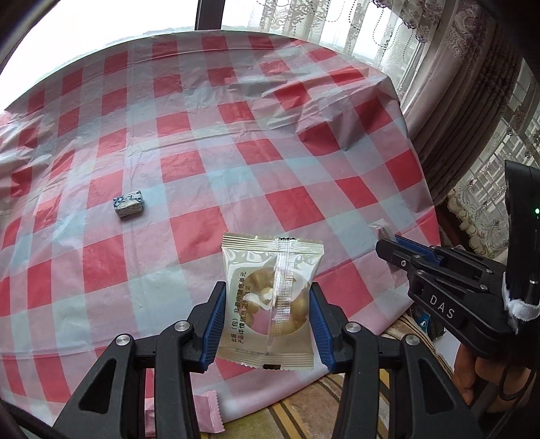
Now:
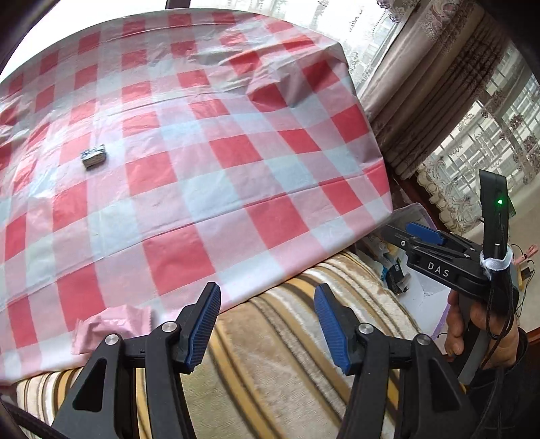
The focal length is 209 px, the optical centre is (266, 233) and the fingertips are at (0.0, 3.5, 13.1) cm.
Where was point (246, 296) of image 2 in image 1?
[309, 380]
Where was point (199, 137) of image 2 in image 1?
[254, 189]
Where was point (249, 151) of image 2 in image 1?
[310, 208]
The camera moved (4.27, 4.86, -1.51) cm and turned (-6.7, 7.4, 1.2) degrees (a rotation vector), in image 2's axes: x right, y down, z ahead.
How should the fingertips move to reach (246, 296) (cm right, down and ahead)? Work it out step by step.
Same point in image 1: (309, 380)
Lens distortion: too large to triangulate
Depth ≈ 17.6 cm
Right of the camera ≈ -1.8 cm
Down from the camera ≈ 5.5 cm
Offset = (right, down, depth) - fingertips = (-1.8, 5.5, 17.6) - (0.0, 3.5, 13.1) = (-1.8, 2.0, 4.5) cm
Between the fingers? no
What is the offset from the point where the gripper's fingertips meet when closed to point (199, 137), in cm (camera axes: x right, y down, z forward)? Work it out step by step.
Same point in image 1: (254, 189)
Lens distortion: too large to triangulate
Depth ≈ 24.9 cm
Right of the camera ≈ -8.9 cm
Down from the camera ≈ -12.9 cm
Offset = (right, down, depth) - fingertips = (-8.9, -12.9, 24.9) - (0.0, 3.5, 13.1) = (-8.9, -16.4, 11.8) cm
Between the fingers? no
